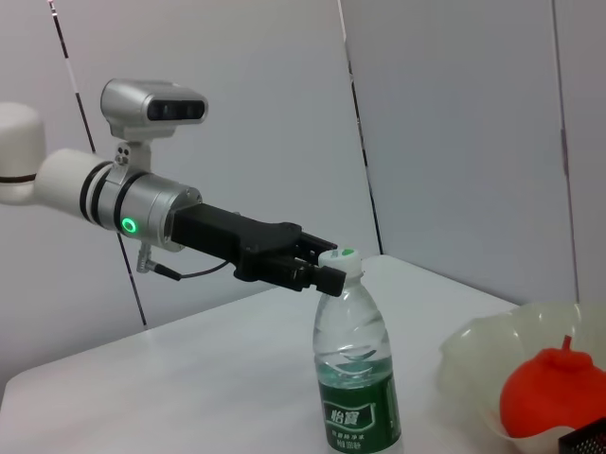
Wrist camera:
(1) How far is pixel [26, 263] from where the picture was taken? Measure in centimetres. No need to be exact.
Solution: 80 cm
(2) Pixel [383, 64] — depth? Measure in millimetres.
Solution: 806 mm
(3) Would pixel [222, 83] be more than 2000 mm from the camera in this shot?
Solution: no
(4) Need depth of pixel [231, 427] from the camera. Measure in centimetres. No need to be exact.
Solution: 55 cm
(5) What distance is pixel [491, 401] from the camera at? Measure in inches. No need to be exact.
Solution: 19 in
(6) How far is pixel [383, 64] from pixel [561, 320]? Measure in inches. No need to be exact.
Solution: 17 in
